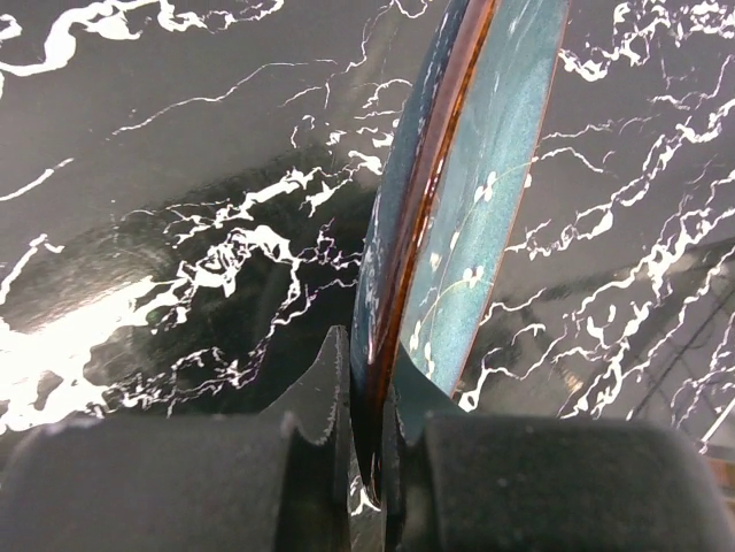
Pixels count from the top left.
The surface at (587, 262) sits 31 cm from the camera.
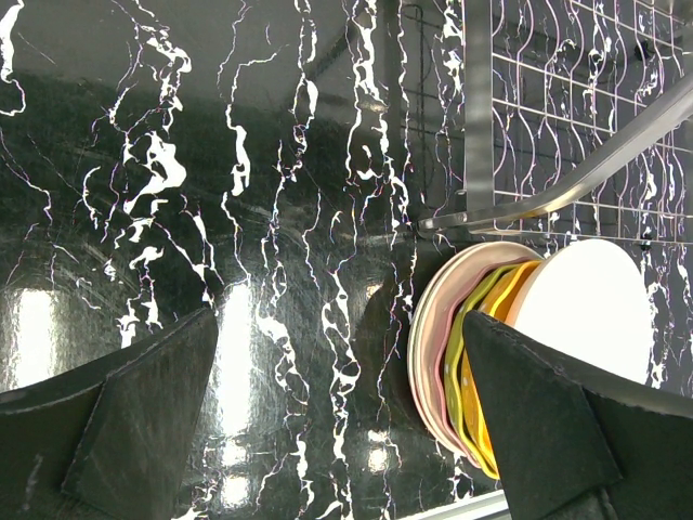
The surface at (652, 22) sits 56 cm from the camera.
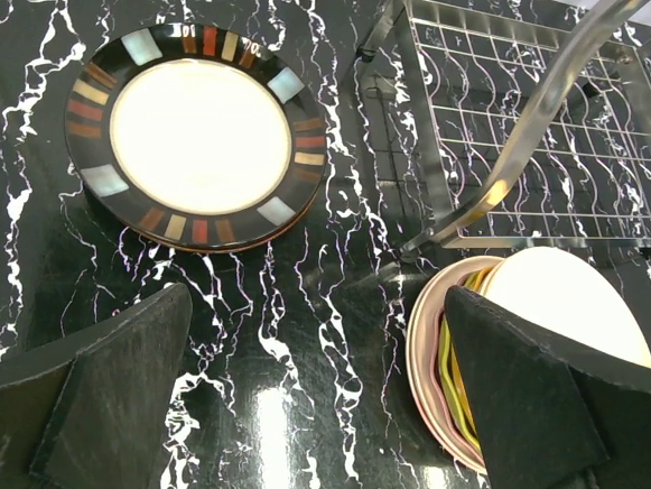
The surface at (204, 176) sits 38 cm from the camera.
